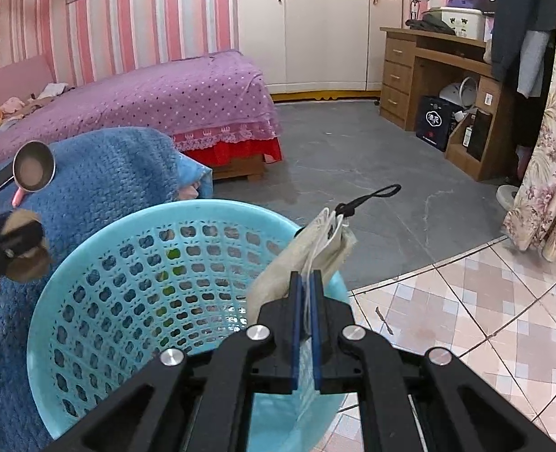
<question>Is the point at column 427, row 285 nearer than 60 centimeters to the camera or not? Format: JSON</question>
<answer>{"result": false}</answer>
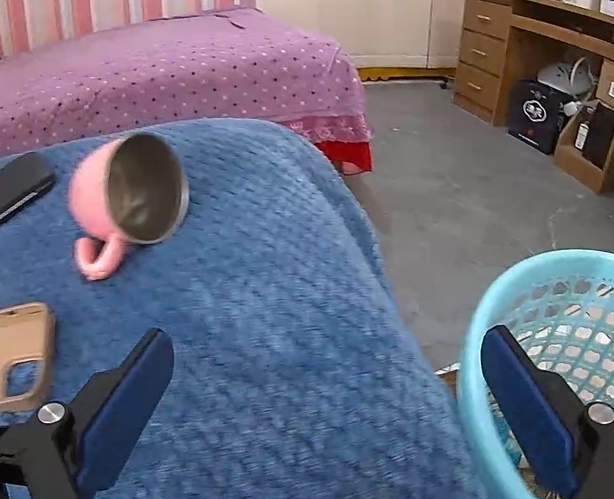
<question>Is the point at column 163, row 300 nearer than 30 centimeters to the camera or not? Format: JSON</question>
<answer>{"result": true}</answer>
